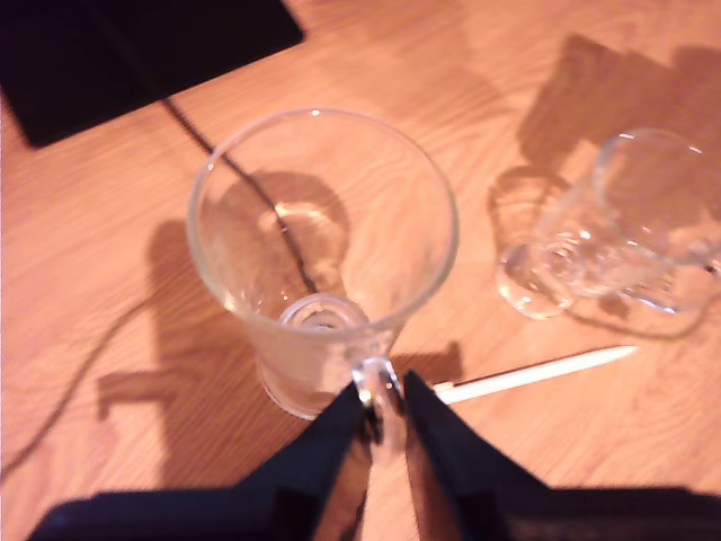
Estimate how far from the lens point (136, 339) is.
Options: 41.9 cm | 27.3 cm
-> 27.3 cm
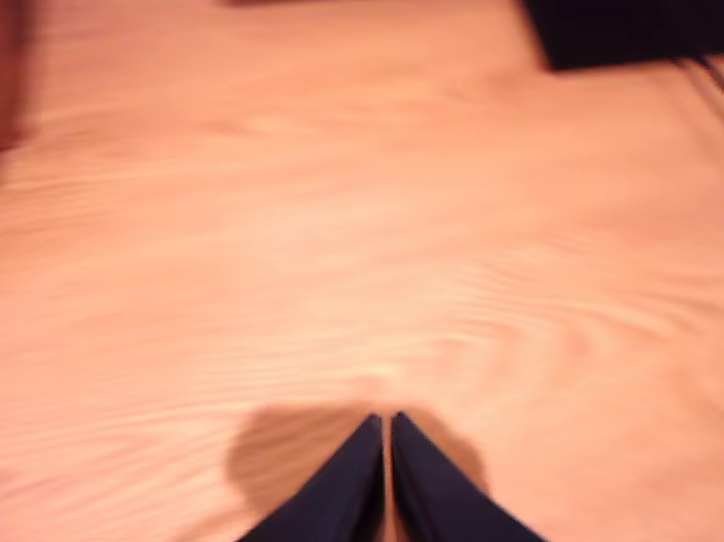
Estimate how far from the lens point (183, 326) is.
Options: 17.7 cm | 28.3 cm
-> 28.3 cm
